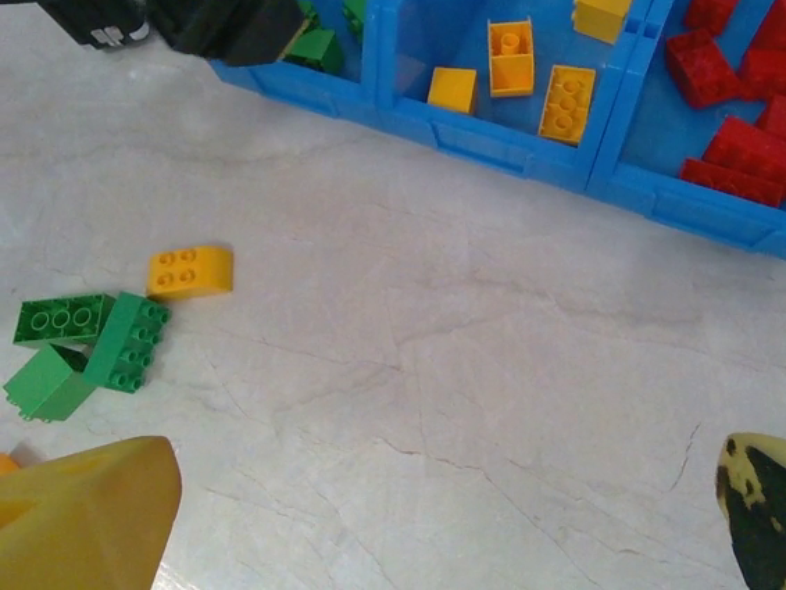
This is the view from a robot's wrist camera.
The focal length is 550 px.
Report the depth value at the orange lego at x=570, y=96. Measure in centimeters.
~40.3 centimeters
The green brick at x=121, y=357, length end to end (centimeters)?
~6.1 centimeters
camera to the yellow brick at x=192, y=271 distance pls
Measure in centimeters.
~38.7 centimeters
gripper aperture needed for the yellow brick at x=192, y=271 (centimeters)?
~3.5 centimeters
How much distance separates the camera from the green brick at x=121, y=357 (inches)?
~14.1 inches
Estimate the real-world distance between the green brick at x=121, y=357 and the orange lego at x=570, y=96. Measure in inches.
~14.3 inches
